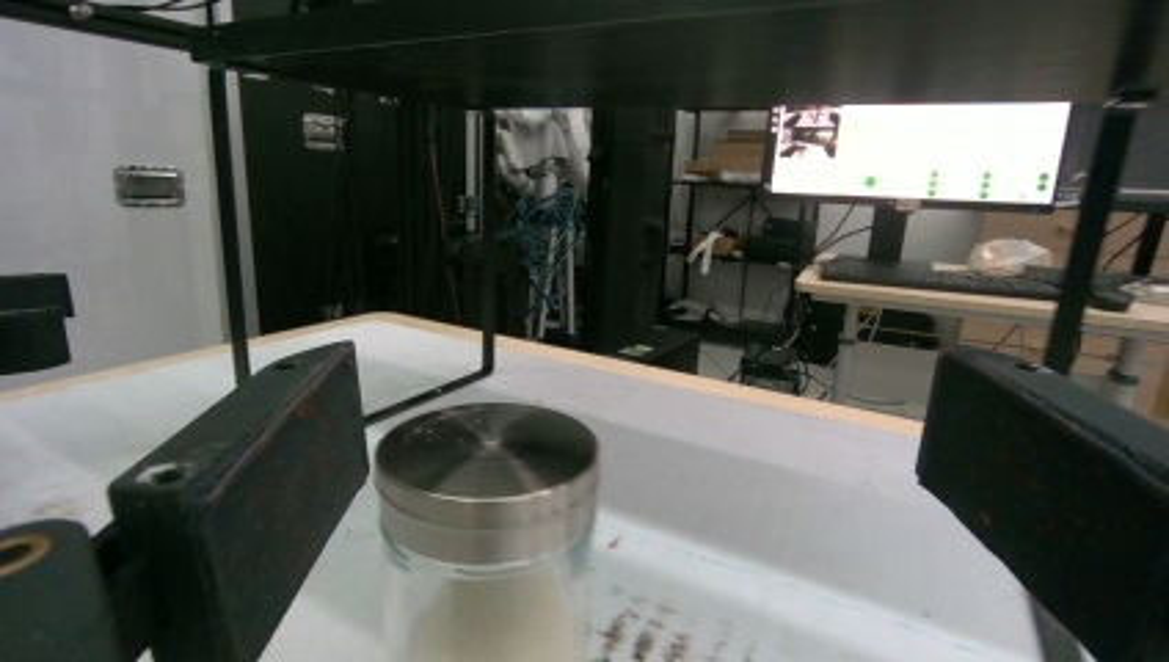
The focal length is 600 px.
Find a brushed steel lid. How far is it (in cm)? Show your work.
Pixel: (483, 478)
Endpoints: (376, 484), (596, 484)
Apparent span = 596 - 376 = 220 px
True span ≈ 4.4 cm
Depth = focal length × true span / apparent span = 600 × 4.4 / 220 = 12.0 cm
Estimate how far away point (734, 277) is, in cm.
322.0
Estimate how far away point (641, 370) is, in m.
0.505
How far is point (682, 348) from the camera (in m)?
1.807
